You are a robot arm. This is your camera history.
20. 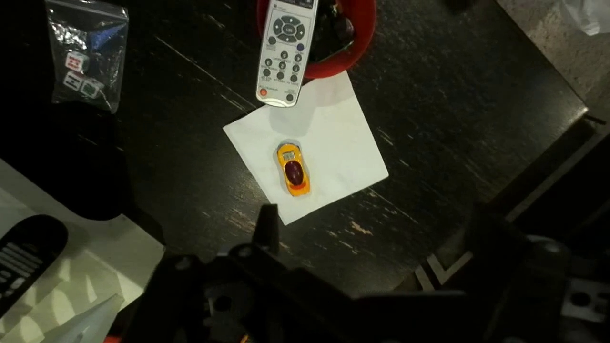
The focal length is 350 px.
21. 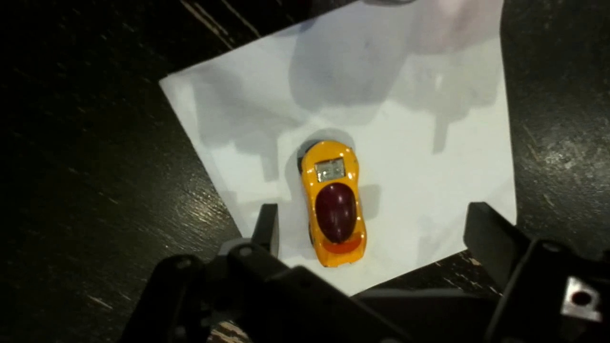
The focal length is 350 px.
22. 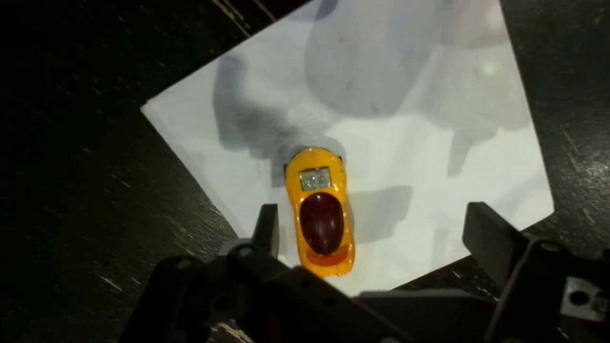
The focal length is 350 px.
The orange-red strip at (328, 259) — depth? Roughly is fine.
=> The range from the camera to the orange-red strip at (328, 259) is 7 inches.
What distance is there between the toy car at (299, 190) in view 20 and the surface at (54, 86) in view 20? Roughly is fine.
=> As the crow flies, the toy car at (299, 190) in view 20 to the surface at (54, 86) in view 20 is 12 inches.
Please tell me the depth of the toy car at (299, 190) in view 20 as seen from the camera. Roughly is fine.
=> The range from the camera to the toy car at (299, 190) in view 20 is 18 inches.
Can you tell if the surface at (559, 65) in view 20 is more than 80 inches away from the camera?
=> no
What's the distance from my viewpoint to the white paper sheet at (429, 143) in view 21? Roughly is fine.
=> The distance between the lens and the white paper sheet at (429, 143) in view 21 is 8 inches.
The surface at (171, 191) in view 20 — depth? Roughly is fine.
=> The surface at (171, 191) in view 20 is at a depth of 18 inches.
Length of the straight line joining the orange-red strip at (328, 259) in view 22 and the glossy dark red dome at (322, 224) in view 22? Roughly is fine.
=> The 3D distance between the orange-red strip at (328, 259) in view 22 and the glossy dark red dome at (322, 224) in view 22 comes to 1 inch.
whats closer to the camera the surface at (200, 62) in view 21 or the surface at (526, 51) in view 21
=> Between the surface at (200, 62) in view 21 and the surface at (526, 51) in view 21, the one more in the foreground is the surface at (200, 62) in view 21.
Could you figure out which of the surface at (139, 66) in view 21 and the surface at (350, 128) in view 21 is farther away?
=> Of the surface at (139, 66) in view 21 and the surface at (350, 128) in view 21, the one farther from the camera is the surface at (350, 128) in view 21.
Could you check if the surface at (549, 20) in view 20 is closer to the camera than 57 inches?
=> yes
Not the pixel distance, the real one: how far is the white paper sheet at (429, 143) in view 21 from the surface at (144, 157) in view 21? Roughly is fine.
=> Straight-line distance, the white paper sheet at (429, 143) in view 21 to the surface at (144, 157) in view 21: 6 inches.
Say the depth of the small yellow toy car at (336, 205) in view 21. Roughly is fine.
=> In camera coordinates, the small yellow toy car at (336, 205) in view 21 has a depth of 7 inches.
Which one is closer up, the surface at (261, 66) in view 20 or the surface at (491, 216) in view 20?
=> In the comparison between the surface at (261, 66) in view 20 and the surface at (491, 216) in view 20, the closer to the camera is the surface at (491, 216) in view 20.
